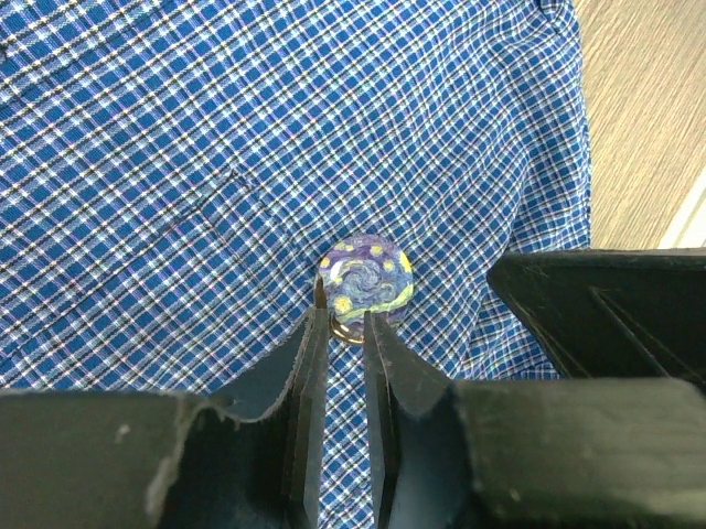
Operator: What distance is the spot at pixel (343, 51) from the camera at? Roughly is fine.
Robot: around 15 centimeters
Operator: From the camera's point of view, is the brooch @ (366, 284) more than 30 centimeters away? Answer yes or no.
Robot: no
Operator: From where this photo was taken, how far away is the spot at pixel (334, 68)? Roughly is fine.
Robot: around 15 centimeters
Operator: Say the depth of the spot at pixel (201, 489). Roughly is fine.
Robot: around 3 centimeters
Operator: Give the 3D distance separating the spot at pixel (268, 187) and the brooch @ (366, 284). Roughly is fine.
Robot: around 5 centimeters
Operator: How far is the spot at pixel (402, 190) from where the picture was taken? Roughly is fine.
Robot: around 17 centimeters
